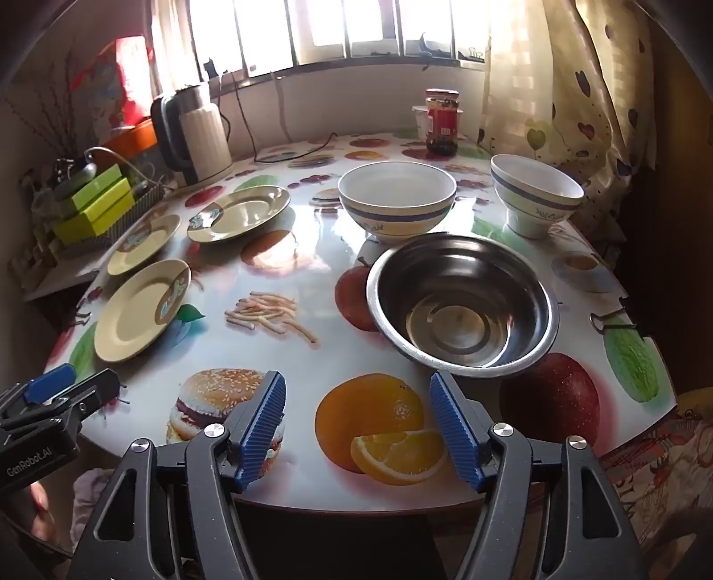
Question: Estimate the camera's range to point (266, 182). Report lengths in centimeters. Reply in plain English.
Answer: The z-distance from the camera to point (266, 182) is 43.5 centimeters.

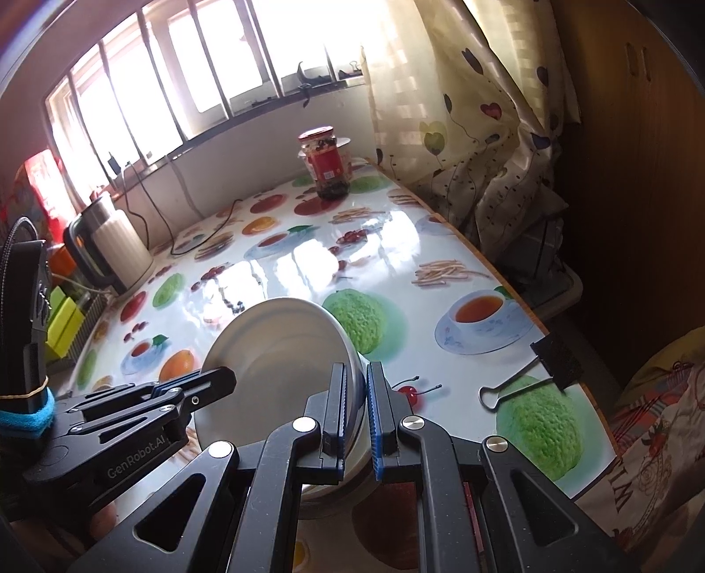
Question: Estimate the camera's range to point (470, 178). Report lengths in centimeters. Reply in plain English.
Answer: The z-distance from the camera to point (470, 178) is 49.6 centimeters.

